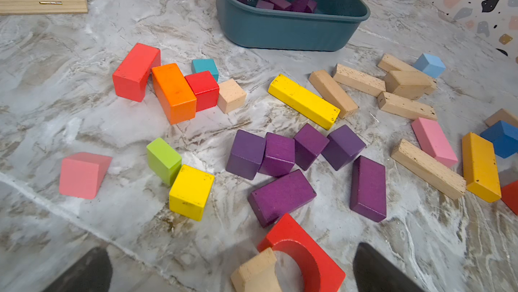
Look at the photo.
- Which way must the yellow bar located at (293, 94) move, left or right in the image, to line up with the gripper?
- Left.
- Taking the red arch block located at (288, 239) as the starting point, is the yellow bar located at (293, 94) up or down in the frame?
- Up.
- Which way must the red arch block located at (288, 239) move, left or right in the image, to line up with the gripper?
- Left.
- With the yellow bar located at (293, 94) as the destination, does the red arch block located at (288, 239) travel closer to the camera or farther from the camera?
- Farther.
